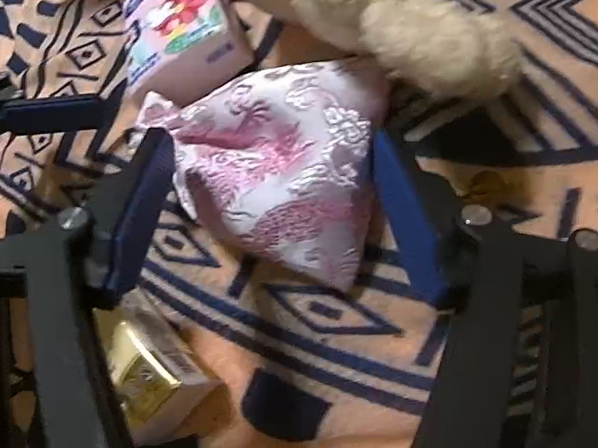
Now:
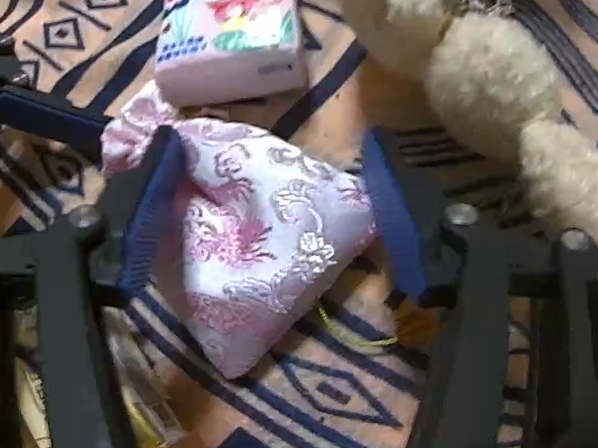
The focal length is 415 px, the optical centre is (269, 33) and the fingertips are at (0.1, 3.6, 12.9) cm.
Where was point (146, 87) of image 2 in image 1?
[148, 99]
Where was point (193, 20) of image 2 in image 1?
[146, 45]
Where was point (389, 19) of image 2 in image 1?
out of view
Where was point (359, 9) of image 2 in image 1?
out of view
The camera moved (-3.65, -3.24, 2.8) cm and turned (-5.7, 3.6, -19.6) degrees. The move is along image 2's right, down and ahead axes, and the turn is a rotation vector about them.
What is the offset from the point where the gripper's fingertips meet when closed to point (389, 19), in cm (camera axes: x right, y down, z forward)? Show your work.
Match in image 1: out of view, so can't triangulate
Depth by eye ≈ 11.2 cm
Right of the camera = (x − centre x) × depth / focal length = (389 − 269) × 11.2 / 415 = 3.2 cm
Down from the camera = (y − centre y) × depth / focal length = (19 − 33) × 11.2 / 415 = -0.4 cm
From the fingertips = (right, down, depth) − fingertips = (3.2, -0.4, 11.2) − (0.1, 3.6, 12.9) = (3.1, -4.0, -1.7) cm
Would the fingertips close on that exact spot? no
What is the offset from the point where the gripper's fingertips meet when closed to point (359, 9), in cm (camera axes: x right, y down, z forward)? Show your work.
Match in image 1: out of view, so can't triangulate
Depth by eye ≈ 12.1 cm
Right of the camera = (x − centre x) × depth / focal length = (359 − 269) × 12.1 / 415 = 2.6 cm
Down from the camera = (y − centre y) × depth / focal length = (9 − 33) × 12.1 / 415 = -0.7 cm
From the fingertips = (right, down, depth) − fingertips = (2.6, -0.7, 12.1) − (0.1, 3.6, 12.9) = (2.5, -4.3, -0.8) cm
Would the fingertips close on that exact spot? no
